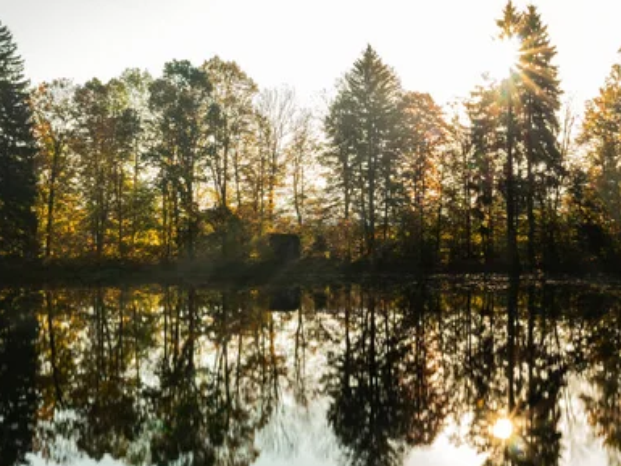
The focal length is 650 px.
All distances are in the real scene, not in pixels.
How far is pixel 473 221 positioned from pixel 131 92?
2646 cm

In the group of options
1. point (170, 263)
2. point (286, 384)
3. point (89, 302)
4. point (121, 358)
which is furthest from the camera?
point (170, 263)

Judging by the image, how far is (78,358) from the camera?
1302 cm

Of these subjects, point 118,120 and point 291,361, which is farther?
point 118,120

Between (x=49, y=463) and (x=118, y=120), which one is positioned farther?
(x=118, y=120)

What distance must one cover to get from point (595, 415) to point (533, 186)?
108 ft

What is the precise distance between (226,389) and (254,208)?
35.3m

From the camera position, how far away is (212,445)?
758 centimetres

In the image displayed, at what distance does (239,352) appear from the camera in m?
13.6

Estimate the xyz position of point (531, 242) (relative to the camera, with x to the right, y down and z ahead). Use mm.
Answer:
(13427, 586, 38862)

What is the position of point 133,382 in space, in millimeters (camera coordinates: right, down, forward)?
(-2886, 2449, 10736)

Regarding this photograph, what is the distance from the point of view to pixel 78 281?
126 feet

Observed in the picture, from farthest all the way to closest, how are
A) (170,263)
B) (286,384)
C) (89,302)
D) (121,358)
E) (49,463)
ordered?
(170,263) > (89,302) > (121,358) > (286,384) > (49,463)

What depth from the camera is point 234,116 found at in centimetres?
4607

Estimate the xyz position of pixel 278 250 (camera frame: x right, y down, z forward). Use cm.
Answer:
(-205, 114, 4184)

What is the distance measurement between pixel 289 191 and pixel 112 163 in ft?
42.5

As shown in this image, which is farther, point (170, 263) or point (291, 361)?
point (170, 263)

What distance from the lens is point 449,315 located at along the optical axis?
1894 cm

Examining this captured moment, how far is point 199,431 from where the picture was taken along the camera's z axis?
320 inches

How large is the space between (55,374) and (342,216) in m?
33.7

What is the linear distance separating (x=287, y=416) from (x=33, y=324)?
11.6 meters

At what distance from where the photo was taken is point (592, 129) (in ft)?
138

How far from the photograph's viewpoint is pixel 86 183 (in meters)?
46.1
